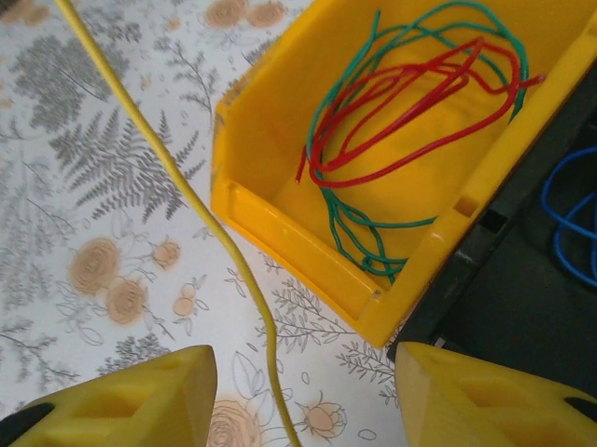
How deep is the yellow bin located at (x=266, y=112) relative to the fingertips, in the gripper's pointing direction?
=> Close to 0.122 m.
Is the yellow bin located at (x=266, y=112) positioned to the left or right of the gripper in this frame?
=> I'm going with left.
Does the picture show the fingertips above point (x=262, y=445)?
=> Yes.
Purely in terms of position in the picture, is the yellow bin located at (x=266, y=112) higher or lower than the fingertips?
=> In the picture, the yellow bin located at (x=266, y=112) appears higher than the fingertips.
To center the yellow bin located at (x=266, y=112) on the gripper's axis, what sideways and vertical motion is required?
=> Shift 0.018 m to the left and 0.045 m up.
